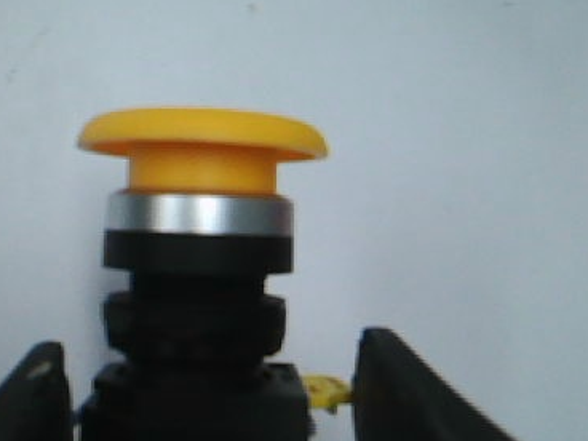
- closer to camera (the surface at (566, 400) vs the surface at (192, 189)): The surface at (192, 189)
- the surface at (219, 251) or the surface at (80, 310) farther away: The surface at (80, 310)
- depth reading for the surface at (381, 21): 190 mm
